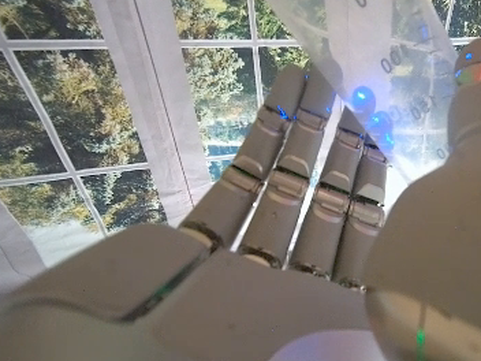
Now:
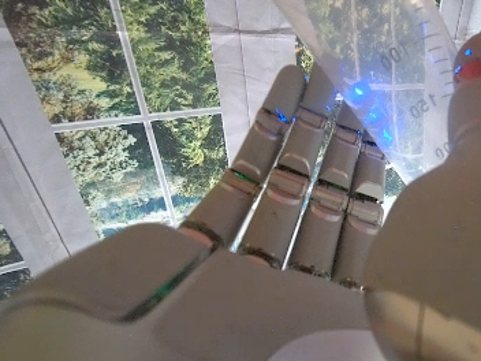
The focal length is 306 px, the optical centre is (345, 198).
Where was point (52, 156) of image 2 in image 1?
[177, 70]
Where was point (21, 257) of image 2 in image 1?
[145, 158]
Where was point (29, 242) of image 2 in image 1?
[153, 146]
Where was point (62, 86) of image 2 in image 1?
[192, 4]
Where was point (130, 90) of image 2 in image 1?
[245, 14]
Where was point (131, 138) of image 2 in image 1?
[241, 62]
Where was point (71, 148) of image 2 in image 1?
[192, 64]
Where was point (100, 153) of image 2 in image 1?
[214, 73]
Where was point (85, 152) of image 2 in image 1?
[202, 70]
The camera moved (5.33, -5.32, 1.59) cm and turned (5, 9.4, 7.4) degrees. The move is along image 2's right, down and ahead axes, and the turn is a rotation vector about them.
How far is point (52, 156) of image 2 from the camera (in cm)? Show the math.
Match in image 1: (177, 70)
Lens distortion: small, but non-square pixels can throw off triangulation
Depth ~ 44.5 cm
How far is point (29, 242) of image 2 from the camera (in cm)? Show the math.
Match in image 1: (153, 146)
Lens distortion: small
With the camera's turn undone = (153, 146) rotated by (-5, -9.4, -7.4) degrees = (72, 200)
Parallax in x = 72 - 29 = 43 px
Pixels from centre = 72 - 345 = -273 px
Depth = (focal length * move right - pixels from centre * move ahead) / parallax = (306 * 5.33 - (-273) * 1.59) / 43 = (1630.98 - (-434.07)) / 43 = 2065.05 / 43 = 48.0 cm
